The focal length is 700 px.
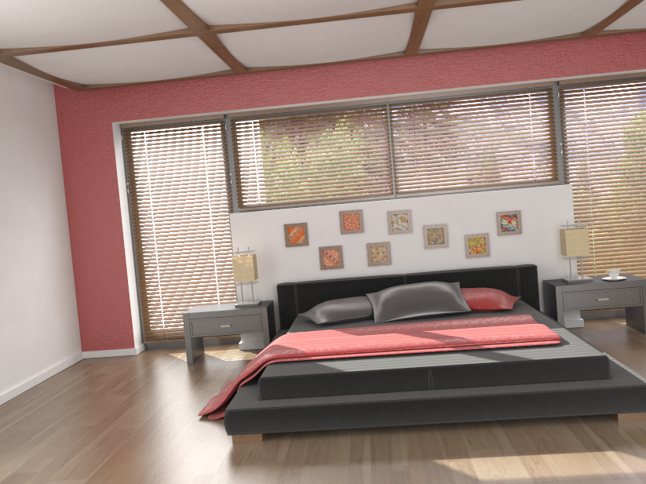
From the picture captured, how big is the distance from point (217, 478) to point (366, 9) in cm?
283

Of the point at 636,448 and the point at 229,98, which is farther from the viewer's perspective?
the point at 229,98

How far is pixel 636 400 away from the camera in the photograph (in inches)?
137

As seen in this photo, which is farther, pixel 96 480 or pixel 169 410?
pixel 169 410

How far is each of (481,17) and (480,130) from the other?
169 cm

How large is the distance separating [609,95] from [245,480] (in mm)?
4684

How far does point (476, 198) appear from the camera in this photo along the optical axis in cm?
590

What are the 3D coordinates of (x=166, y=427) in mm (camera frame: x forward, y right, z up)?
(4024, -914, -1083)

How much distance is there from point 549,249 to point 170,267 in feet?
11.0

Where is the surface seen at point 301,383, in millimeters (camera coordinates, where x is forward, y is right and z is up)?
(3749, -119, -762)

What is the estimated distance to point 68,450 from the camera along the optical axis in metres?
3.75

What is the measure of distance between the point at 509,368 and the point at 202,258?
3.45 metres

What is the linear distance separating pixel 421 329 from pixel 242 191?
2419 millimetres

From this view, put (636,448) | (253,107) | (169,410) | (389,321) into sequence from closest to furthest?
(636,448) < (169,410) < (389,321) < (253,107)

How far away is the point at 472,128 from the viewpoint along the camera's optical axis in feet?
20.2

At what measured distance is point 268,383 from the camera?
3.76m

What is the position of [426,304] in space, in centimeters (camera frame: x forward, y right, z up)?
(516, 76, -46)

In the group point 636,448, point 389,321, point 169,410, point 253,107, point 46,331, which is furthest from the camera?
point 253,107

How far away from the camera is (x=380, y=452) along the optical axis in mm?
3368

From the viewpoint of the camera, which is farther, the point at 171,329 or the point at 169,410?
the point at 171,329

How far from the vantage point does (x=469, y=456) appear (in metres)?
3.23

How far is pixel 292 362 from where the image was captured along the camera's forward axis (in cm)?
408

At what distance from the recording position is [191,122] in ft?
20.7
